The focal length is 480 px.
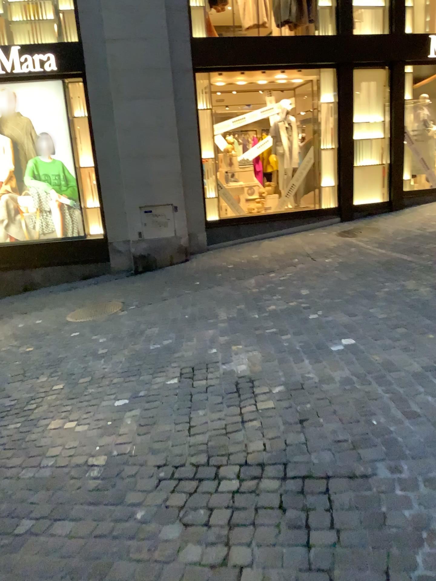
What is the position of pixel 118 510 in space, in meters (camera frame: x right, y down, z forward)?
(-0.43, 0.99, 2.11)

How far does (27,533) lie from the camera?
205 cm

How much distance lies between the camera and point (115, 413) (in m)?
3.10

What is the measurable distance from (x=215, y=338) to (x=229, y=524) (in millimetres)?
2377

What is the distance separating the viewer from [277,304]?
16.2ft

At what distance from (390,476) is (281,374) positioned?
127 cm

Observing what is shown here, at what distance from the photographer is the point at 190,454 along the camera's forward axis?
2.48m

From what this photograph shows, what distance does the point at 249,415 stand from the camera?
277 cm

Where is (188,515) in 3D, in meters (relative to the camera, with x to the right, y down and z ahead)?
(-0.12, 0.97, 2.01)

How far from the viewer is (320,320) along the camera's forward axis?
13.9 feet

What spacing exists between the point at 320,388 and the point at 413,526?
1.23 meters

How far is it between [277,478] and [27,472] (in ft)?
4.43

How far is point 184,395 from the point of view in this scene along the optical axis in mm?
3195

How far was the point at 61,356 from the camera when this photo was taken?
4.53 m

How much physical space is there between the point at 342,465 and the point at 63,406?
2015 mm

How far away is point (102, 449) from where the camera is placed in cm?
267

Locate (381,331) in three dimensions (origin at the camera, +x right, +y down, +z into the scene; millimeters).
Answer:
(1259, 362, 3686)

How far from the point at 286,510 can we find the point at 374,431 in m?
0.70
